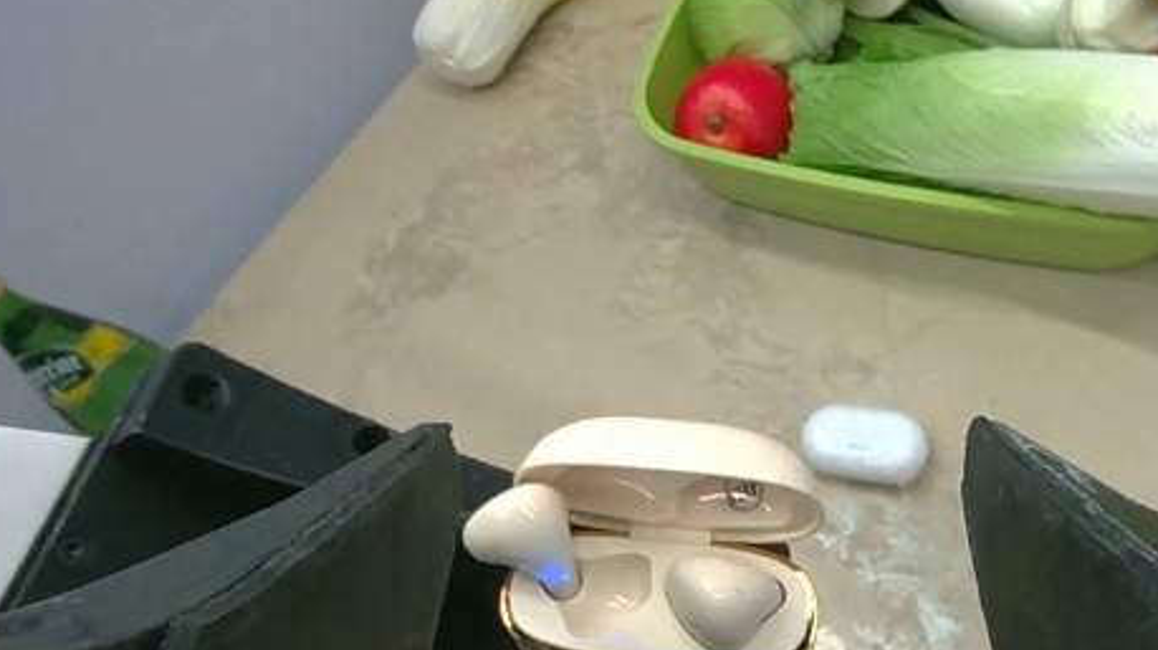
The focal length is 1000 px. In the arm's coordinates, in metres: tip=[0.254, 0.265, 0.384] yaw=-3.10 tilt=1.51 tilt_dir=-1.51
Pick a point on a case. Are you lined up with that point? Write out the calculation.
Case: at (638, 582)
Going straight down, the gripper lands at: (745, 511)
Offset right in the image ≈ -0.019 m
Offset up in the image ≈ -0.009 m
Image right, in the arm's axes = (cos(yaw), sin(yaw)) = (cos(-3.10), sin(-3.10)) = (-0.999, -0.042)
Image up, in the arm's axes = (-sin(yaw), cos(yaw)) = (0.042, -0.999)
Move = offset right × image right + offset up × image up = -0.019 × (-0.999, -0.042) + (-0.009) × (0.042, -0.999) = (0.019, 0.010) m
Goal = tip + move = (0.254, 0.265) + (0.019, 0.010) = (0.273, 0.275) m
Distance to move = √(0.019² + 0.010²) = 0.021 m
Lined up (within 0.02 m)? 0.021 ≥ 0.02, so no
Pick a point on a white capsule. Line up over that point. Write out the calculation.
White capsule: at (863, 446)
Going straight down, the gripper lands at: (745, 511)
Offset right in the image ≈ -0.011 m (measured parallel to the ground, though from here the point appears right of the landing spot)
Offset up in the image ≈ 0.180 m
Image right, in the arm's axes = (cos(yaw), sin(yaw)) = (cos(-3.10), sin(-3.10)) = (-0.999, -0.042)
Image up, in the arm's axes = (-sin(yaw), cos(yaw)) = (0.042, -0.999)
Move = offset right × image right + offset up × image up = -0.011 × (-0.999, -0.042) + 0.180 × (0.042, -0.999) = (0.019, -0.179) m
Goal = tip + move = (0.254, 0.265) + (0.019, -0.179) = (0.273, 0.086) m
Distance to move = √(0.019² + (-0.179)²) = 0.180 m
Lined up to begin with (within 0.02 m)? 0.180 ≥ 0.02, so no
